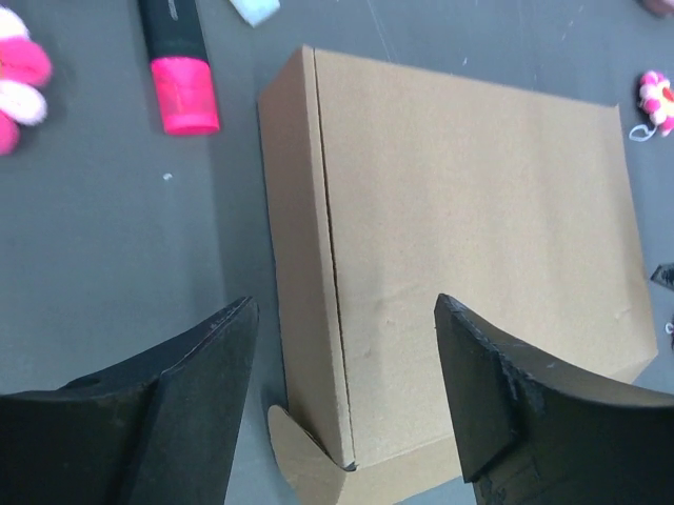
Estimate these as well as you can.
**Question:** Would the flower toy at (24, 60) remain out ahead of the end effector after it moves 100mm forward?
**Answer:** nope

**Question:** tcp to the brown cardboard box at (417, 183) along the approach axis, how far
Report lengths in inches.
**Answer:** approx. 3in

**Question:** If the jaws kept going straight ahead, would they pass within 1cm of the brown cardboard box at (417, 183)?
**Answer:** nope

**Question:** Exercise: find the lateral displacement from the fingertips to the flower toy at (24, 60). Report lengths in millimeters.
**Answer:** left 125mm

